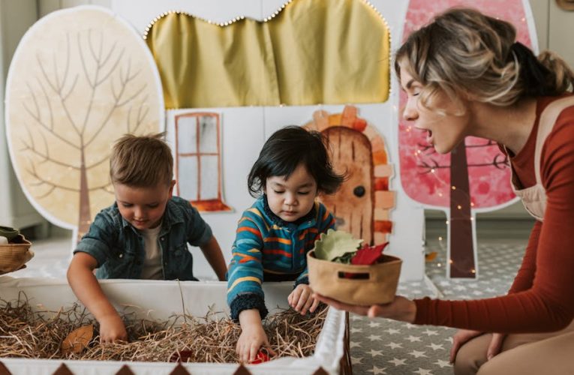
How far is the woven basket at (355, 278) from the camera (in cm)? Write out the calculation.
Edge pixels: (307, 276), (399, 281)
Real span ~ 13.0 cm
Apparent span = sqrt((399 - 307)**2 + (281 - 276)**2) = 92 px
Focal length ~ 520 px
Distance from the camera = focal length * real span / apparent span = 520 * 13.0 / 92 = 73.5 cm
